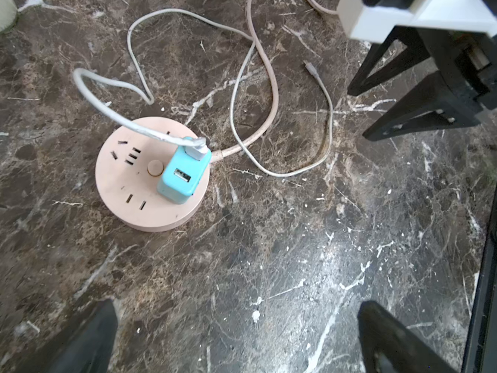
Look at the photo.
Along its own axes, the gripper should go toward the charging plug by 37 mm to the left and 3 mm up.
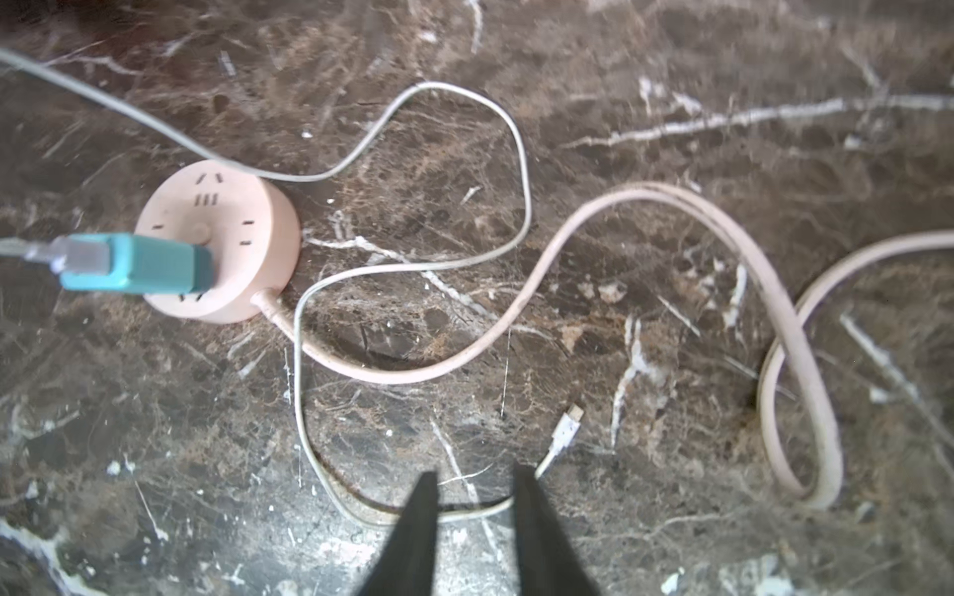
Along its own axes, the gripper should go toward the round pink socket hub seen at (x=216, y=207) by 171 mm to the left and 39 mm up.
